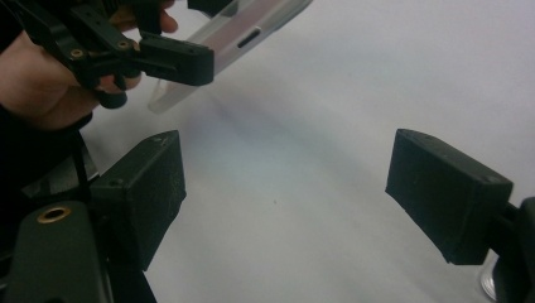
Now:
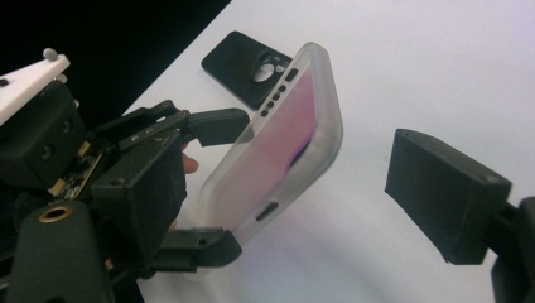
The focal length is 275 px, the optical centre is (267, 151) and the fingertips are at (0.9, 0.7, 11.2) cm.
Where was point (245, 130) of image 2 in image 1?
[230, 4]
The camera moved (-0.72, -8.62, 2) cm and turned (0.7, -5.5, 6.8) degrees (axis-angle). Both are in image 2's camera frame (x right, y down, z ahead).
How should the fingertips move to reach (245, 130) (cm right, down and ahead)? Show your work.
Match in image 1: (230, 4)
Lens distortion: small
With the camera's turn undone = (230, 4) rotated by (-0.7, 5.5, -6.8) degrees = (240, 14)
Parallax in y = 14 - 130 = -116 px
Pixels from centre = 14 - 151 = -137 px
Depth = (focal length * move down - pixels from centre * move ahead) / parallax = (275 * (-8.62) - (-137) * 2) / (-116) = (-2370.5 - (-274)) / (-116) = -2096.5 / (-116) = 18.1 cm
Right of the camera = (x - centre x) * depth / focal length = (245 - 267) * 18.1 / 275 = -1.4 cm
Down from the camera = (y - centre y) * depth / focal length = (130 - 151) * 18.1 / 275 = -1.4 cm
Offset = (right, down, depth) - fingertips = (-1.4, -1.4, 18.1) - (0.9, 0.7, 11.2) = (-2.3, -2.1, 6.9) cm
Between the fingers? no
